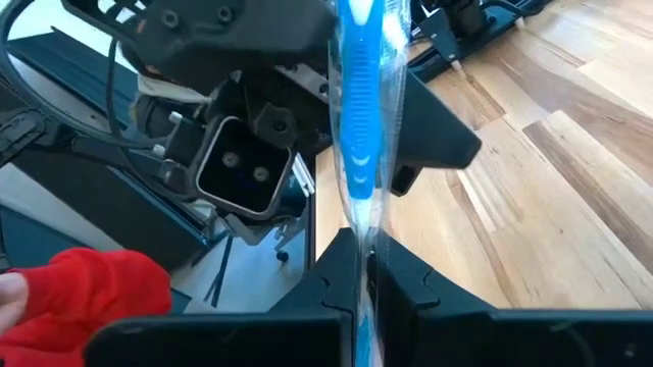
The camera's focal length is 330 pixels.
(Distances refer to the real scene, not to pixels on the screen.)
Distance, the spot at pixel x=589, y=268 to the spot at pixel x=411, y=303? About 0.279 m
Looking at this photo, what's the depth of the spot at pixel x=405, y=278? About 0.070 m
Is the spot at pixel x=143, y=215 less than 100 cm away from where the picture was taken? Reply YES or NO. NO
